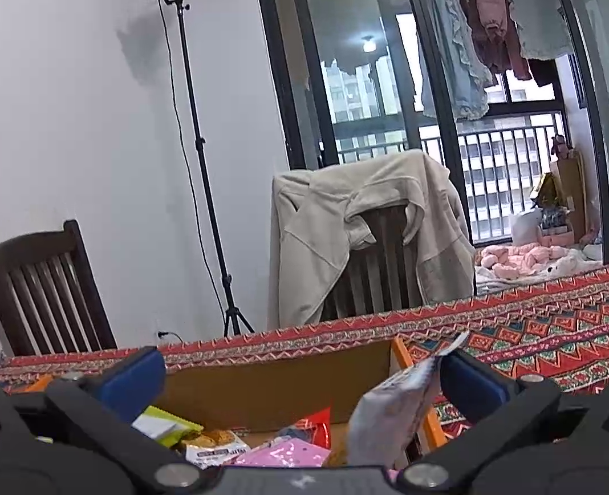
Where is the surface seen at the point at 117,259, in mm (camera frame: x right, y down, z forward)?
(-637, 39, 1346)

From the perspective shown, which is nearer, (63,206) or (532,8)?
(63,206)

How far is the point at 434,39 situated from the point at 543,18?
4.192 ft

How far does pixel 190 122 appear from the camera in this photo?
1.656 m

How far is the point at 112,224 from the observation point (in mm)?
1342

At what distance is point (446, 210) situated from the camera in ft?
3.308

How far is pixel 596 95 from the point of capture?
176.2cm

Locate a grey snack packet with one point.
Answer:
[388,414]

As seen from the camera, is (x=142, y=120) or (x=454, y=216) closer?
(x=454, y=216)

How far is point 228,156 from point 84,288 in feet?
3.008

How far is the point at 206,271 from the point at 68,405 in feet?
6.116

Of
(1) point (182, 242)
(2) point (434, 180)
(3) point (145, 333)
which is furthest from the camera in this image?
(1) point (182, 242)

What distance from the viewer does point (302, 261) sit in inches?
43.42

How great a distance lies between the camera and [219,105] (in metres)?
1.753

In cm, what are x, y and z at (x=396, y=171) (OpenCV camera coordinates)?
(23.7, -19.4, 106.5)

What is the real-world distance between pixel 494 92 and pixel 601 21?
5.221 ft

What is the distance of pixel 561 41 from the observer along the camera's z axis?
230.8 cm

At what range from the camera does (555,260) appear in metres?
2.743
